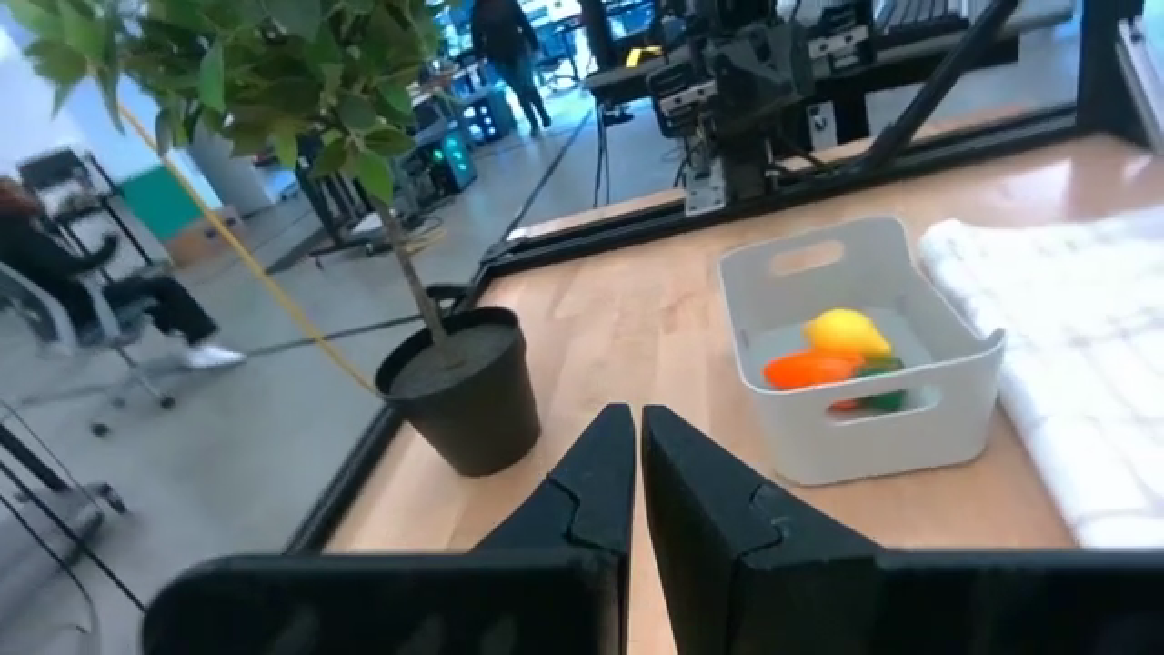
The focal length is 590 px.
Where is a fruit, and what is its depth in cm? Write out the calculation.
Position in the image: (846, 332)
Endpoints: (807, 325), (885, 339)
Size in pixels = √((885 - 807)² + (339 - 325)²) = 79 px
True size ≈ 5.3 cm
Distance = focal length · true size / size in pixels = 590 · 5.3 / 79 = 39.6 cm
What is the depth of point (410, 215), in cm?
450.7
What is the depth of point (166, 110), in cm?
33.7
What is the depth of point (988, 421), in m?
0.316
